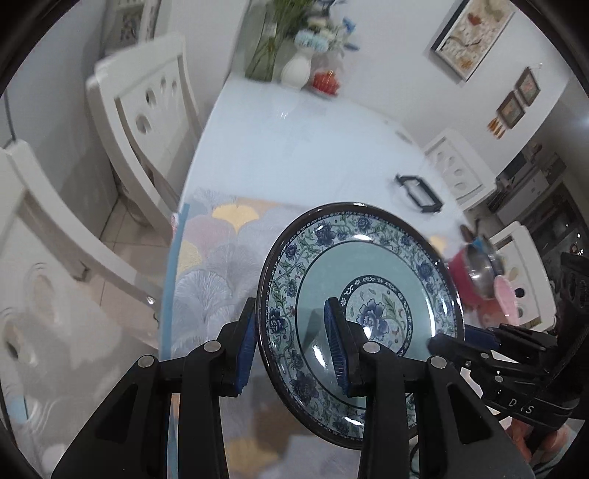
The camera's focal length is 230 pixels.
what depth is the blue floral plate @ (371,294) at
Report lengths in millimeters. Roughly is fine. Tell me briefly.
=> 150 mm.
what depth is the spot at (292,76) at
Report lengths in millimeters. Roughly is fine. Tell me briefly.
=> 581 mm.
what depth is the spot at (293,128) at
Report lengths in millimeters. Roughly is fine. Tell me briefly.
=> 459 mm.
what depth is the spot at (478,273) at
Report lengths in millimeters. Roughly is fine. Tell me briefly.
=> 343 mm.
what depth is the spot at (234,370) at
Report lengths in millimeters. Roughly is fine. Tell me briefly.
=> 69 mm.
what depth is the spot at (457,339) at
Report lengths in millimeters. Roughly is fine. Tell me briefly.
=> 138 mm.
